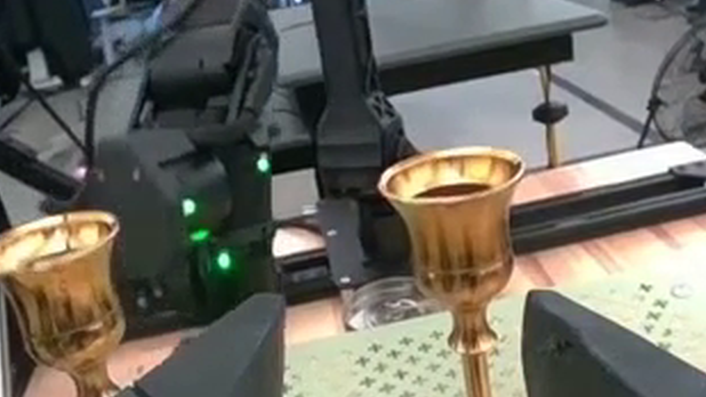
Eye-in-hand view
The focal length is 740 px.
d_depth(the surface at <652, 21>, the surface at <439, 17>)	141 inches.
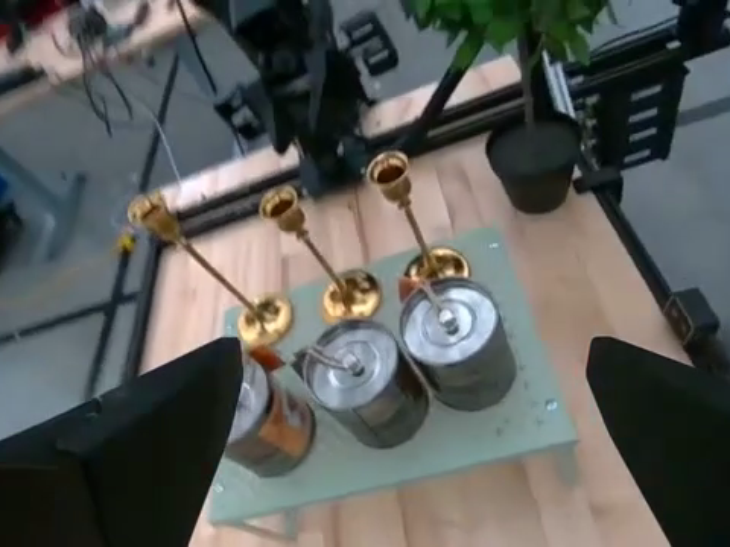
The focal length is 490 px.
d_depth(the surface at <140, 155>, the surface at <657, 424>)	110 inches.
